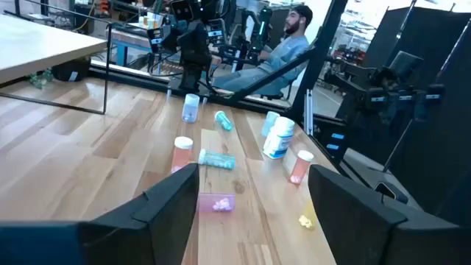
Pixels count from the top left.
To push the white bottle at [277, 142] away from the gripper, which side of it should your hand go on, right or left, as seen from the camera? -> left
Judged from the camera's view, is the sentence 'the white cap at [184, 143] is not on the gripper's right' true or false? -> true
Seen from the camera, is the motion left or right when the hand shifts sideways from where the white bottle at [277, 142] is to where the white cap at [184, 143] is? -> left
